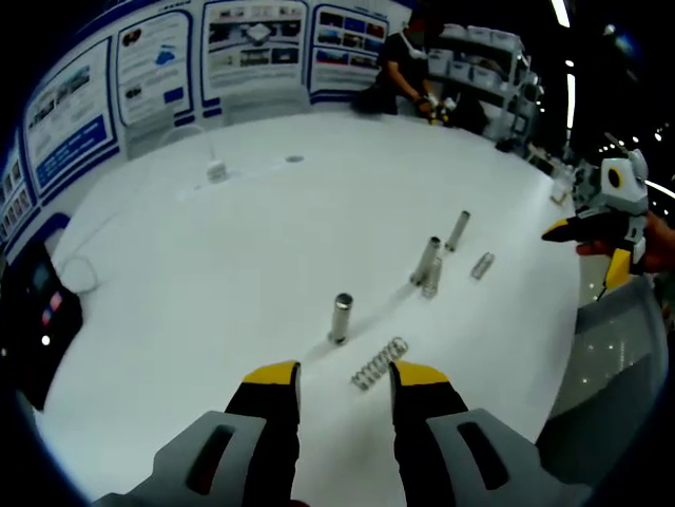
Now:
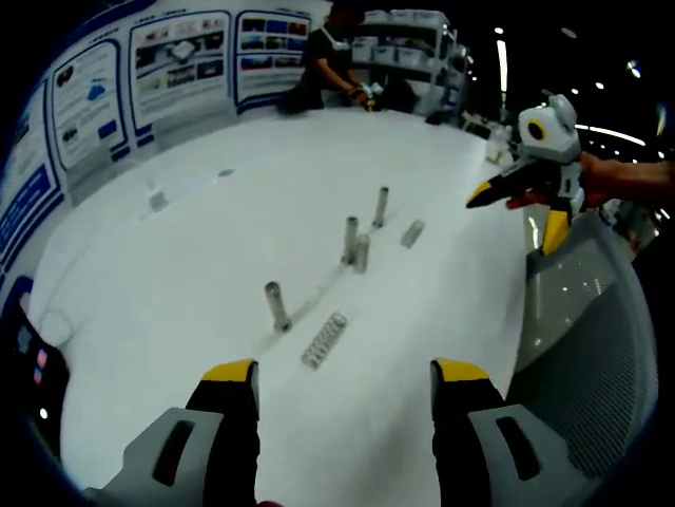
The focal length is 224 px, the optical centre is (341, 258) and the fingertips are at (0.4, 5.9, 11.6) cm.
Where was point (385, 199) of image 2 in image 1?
[464, 224]
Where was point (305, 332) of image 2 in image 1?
[361, 351]
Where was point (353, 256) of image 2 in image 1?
[425, 278]
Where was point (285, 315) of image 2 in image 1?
[346, 330]
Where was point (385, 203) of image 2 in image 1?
[463, 228]
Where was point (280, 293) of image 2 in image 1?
[350, 308]
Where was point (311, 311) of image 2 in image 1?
[371, 329]
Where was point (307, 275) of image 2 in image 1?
[373, 289]
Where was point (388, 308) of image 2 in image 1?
[449, 342]
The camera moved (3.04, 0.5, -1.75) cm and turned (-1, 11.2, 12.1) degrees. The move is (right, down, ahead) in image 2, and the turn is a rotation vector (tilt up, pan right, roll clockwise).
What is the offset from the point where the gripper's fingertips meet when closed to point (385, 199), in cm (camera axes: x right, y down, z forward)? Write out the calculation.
Same point in image 1: (464, 224)
Lens distortion: too large to triangulate
Depth: about 28.0 cm
Right of the camera: about 5.8 cm
Down from the camera: about -7.7 cm
From the fingertips = (right, down, depth) - fingertips = (5.8, -7.7, 28.0) - (0.4, 5.9, 11.6) = (5.4, -13.6, 16.4) cm
Between the fingers? no
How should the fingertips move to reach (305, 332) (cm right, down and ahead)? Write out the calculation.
Same point in image 1: (361, 351)
Lens distortion: too large to triangulate
Depth: about 19.4 cm
Right of the camera: about -3.2 cm
Down from the camera: about 6.6 cm
From the fingertips = (right, down, depth) - fingertips = (-3.2, 6.6, 19.4) - (0.4, 5.9, 11.6) = (-3.6, 0.7, 7.8) cm
Between the fingers? no
